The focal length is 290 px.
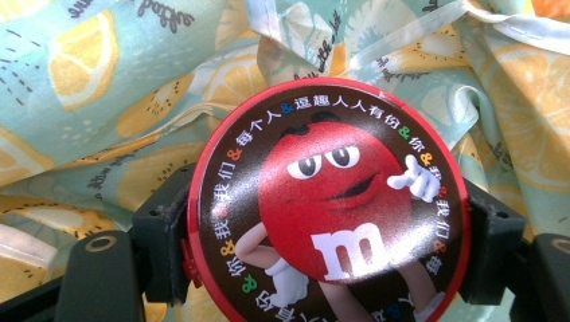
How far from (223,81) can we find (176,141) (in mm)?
38

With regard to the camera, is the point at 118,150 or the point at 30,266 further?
the point at 118,150

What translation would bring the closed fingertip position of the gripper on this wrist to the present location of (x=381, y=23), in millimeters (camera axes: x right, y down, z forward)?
(30, -65, 7)

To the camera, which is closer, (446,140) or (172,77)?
(172,77)

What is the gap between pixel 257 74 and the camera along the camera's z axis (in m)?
0.14

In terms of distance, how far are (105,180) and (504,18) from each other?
0.15 m

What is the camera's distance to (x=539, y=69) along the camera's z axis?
0.09 m

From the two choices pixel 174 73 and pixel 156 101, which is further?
pixel 156 101

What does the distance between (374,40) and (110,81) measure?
4.07 inches

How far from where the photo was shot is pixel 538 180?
10.0 centimetres

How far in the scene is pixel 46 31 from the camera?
3.38 inches

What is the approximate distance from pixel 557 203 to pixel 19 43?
174 millimetres

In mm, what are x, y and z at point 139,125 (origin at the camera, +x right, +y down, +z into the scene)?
(-53, -13, 106)

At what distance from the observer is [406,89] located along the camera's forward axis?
131mm

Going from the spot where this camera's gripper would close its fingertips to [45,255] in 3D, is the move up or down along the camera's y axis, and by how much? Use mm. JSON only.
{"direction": "down", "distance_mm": 20}

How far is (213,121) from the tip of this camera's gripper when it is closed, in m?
0.05

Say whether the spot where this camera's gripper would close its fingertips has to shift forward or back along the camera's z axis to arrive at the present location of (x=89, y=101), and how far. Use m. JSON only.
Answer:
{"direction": "back", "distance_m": 0.038}

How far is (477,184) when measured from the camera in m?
0.11

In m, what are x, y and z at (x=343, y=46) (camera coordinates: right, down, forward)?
(0.025, -0.049, 0.123)

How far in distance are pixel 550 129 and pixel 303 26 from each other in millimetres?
82

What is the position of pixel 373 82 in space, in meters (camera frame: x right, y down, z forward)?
(0.045, -0.040, 0.149)

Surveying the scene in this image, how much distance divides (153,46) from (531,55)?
0.11 m

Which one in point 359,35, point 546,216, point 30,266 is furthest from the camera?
point 359,35

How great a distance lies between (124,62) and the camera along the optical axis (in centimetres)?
7.5

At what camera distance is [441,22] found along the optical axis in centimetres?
10.1

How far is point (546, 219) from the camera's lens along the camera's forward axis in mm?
103

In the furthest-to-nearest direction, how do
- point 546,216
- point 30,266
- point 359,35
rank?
point 359,35
point 546,216
point 30,266
